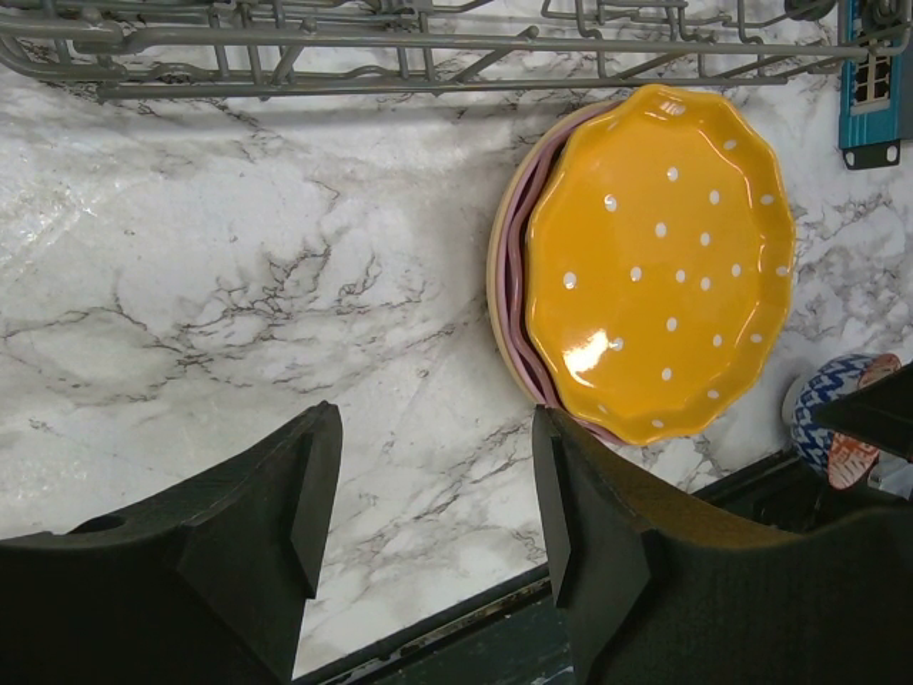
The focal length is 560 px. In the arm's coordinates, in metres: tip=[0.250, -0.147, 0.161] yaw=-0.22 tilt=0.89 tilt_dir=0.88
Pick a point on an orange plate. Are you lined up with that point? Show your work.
Orange plate: at (661, 239)
Where the gripper would land if it went straight down: (299, 359)
Error right in the picture ≈ 0.194 m
Error up in the picture ≈ 0.064 m
Picture right, in the arm's axes = (cos(yaw), sin(yaw)) = (cos(-0.22), sin(-0.22)) = (0.976, -0.218)
Picture up, in the arm's axes = (-sin(yaw), cos(yaw)) = (0.218, 0.976)
Move = error right · picture right + error up · picture up = 0.194 · (0.976, -0.218) + 0.064 · (0.218, 0.976) = (0.203, 0.020) m
Goal = tip + move = (0.250, -0.147) + (0.203, 0.020) = (0.453, -0.127) m
Distance to move = √(0.203² + 0.020²) = 0.204 m
Lined up (within 0.02 m)? 0.204 ≥ 0.02, so no
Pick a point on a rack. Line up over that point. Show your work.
Rack: at (157, 49)
Where the gripper would land if it went straight down: (299, 359)
Error right in the picture ≈ -0.057 m
Error up in the picture ≈ 0.134 m
Picture right, in the arm's axes = (cos(yaw), sin(yaw)) = (cos(-0.22), sin(-0.22)) = (0.976, -0.218)
Picture up, in the arm's axes = (-sin(yaw), cos(yaw)) = (0.218, 0.976)
Move = error right · picture right + error up · picture up = -0.057 · (0.976, -0.218) + 0.134 · (0.218, 0.976) = (-0.026, 0.143) m
Goal = tip + move = (0.250, -0.147) + (-0.026, 0.143) = (0.224, -0.004) m
Distance to move = √((-0.026)² + 0.143²) = 0.145 m
Lined up before the move (within 0.02 m)? 0.145 ≥ 0.02, so no
